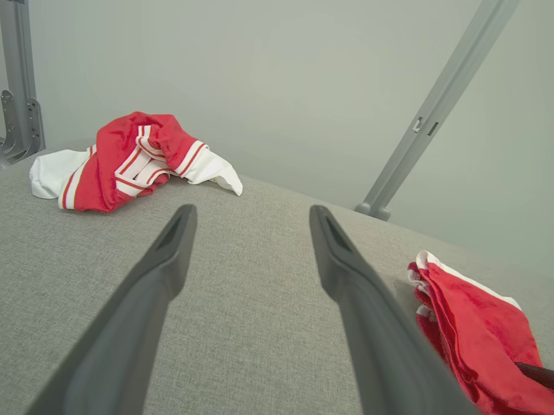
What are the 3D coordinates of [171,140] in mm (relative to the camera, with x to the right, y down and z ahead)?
(-124, -79, 316)

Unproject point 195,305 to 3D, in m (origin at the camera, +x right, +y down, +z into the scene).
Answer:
(-0.068, 0.083, 0.233)

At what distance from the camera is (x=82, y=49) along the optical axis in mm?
570

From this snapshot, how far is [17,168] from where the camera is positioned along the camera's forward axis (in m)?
0.293

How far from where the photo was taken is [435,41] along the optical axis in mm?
577

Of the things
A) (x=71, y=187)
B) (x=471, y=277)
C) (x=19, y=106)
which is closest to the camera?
(x=71, y=187)

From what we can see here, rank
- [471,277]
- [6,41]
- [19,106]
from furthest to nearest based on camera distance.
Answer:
[19,106], [6,41], [471,277]

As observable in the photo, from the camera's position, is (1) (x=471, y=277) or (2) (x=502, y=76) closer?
(1) (x=471, y=277)

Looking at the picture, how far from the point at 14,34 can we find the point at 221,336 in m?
0.803

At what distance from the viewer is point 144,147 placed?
0.308m

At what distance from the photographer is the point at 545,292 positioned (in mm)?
489

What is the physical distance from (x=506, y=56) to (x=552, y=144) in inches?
10.06

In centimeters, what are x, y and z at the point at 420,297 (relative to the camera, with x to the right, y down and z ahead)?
(15.4, 9.7, 32.1)

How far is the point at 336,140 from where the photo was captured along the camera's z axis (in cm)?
69.0

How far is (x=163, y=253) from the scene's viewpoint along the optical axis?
0.083 m

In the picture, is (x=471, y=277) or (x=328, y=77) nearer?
(x=471, y=277)

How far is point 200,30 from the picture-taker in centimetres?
56.0

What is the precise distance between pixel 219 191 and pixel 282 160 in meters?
0.369

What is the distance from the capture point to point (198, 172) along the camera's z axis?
0.364 m

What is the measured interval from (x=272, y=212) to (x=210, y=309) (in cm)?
17.3

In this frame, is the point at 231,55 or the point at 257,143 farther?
the point at 257,143

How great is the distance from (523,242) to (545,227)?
2.57 inches

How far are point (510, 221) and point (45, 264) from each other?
1.009 m
